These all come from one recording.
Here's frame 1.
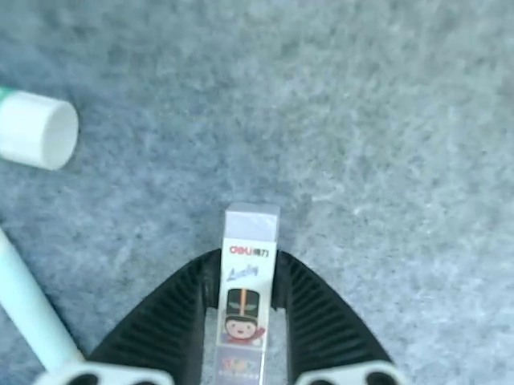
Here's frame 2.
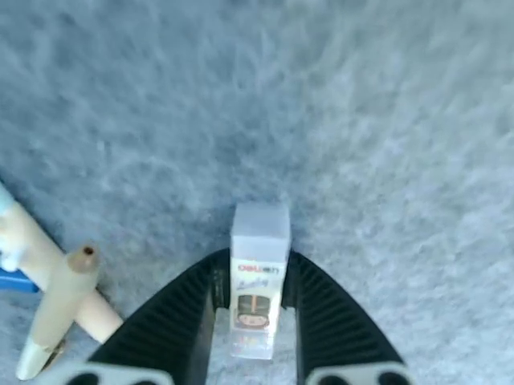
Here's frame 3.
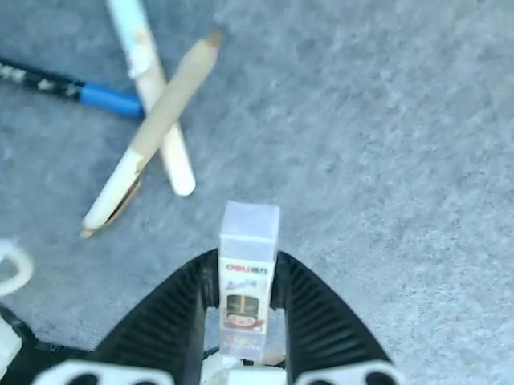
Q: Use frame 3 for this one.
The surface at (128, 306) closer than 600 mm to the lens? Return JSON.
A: {"result": true}
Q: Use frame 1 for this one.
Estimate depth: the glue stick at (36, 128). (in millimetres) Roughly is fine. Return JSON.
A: {"result_mm": 101}
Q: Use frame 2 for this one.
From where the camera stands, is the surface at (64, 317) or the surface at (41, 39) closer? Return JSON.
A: {"result": "surface at (41, 39)"}
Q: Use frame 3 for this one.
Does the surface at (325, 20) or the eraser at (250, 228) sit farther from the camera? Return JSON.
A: {"result": "surface at (325, 20)"}
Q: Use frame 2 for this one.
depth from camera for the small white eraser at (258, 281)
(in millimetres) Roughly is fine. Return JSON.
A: {"result_mm": 108}
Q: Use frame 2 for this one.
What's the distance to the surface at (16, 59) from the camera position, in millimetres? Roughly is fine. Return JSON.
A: {"result_mm": 84}
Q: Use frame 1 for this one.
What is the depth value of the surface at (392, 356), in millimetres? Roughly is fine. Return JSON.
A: {"result_mm": 147}
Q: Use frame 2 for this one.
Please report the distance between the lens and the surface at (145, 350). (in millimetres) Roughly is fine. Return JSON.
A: {"result_mm": 82}
